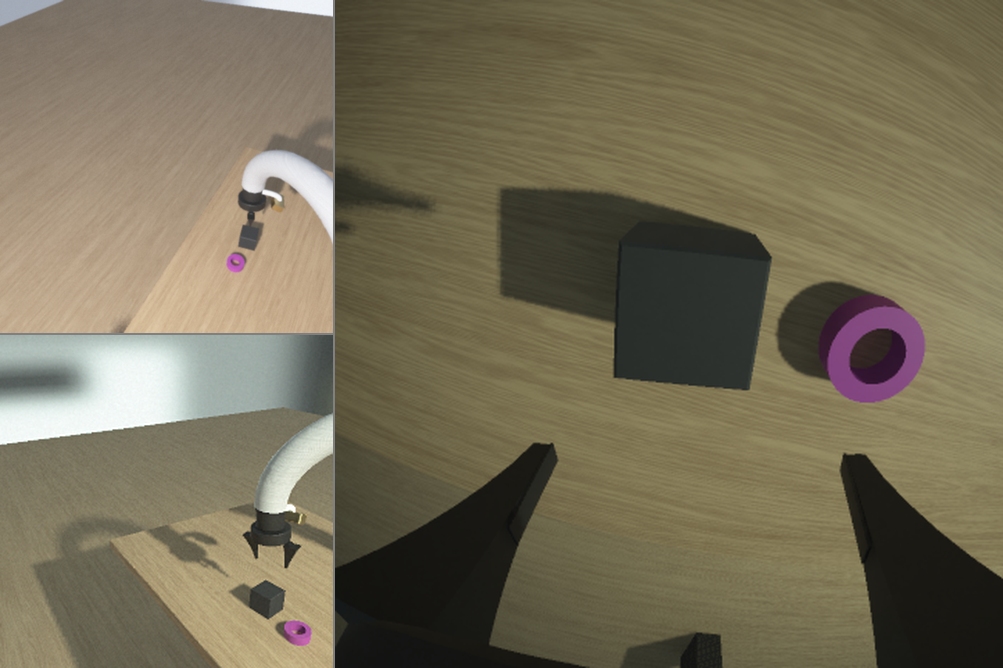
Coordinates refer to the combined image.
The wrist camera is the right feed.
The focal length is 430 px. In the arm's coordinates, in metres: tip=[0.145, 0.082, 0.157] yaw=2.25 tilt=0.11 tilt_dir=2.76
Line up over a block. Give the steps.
Block: pixel (689, 304)
Where the gripper would land: (695, 334)
Error right in the image ≈ -0.002 m
Error up in the image ≈ 0.012 m
Image right, in the arm's axes = (cos(yaw), sin(yaw)) = (cos(2.25), sin(2.25)) = (-0.628, 0.778)
Image up, in the arm's axes = (-sin(yaw), cos(yaw)) = (-0.778, -0.628)
Move = error right × image right + error up × image up = -0.002 × (-0.628, 0.778) + 0.012 × (-0.778, -0.628) = (-0.008, -0.009) m
Goal = tip + move = (0.145, 0.082) + (-0.008, -0.009) = (0.137, 0.073) m
Length of the move = √((-0.008)² + (-0.009)²) = 0.012 m
Already lined up (within 0.02 m)? 0.012 < 0.02, so yes
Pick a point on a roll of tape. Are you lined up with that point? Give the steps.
Roll of tape: pixel (885, 370)
Where the gripper would land: (695, 334)
Error right in the image ≈ 0.101 m
Error up in the image ≈ -0.043 m
Image right, in the arm's axes = (cos(yaw), sin(yaw)) = (cos(2.25), sin(2.25)) = (-0.628, 0.778)
Image up, in the arm's axes = (-sin(yaw), cos(yaw)) = (-0.778, -0.628)
Move = error right × image right + error up × image up = 0.101 × (-0.628, 0.778) + (-0.043) × (-0.778, -0.628) = (-0.030, 0.106) m
Goal = tip + move = (0.145, 0.082) + (-0.030, 0.106) = (0.115, 0.188) m
Length of the move = √((-0.030)² + 0.106²) = 0.110 m
Lined up (within 0.02 m)? 0.110 ≥ 0.02, so no
